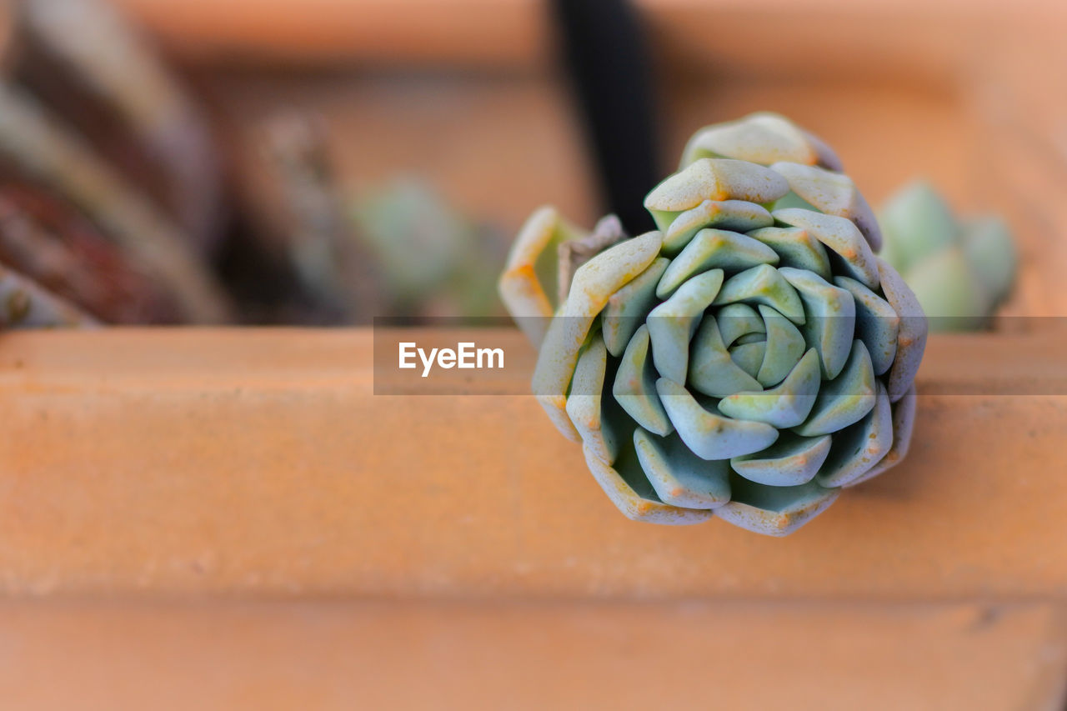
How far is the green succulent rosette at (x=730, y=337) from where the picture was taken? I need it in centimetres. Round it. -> 15 cm
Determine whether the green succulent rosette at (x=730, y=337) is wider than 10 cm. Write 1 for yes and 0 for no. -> 0
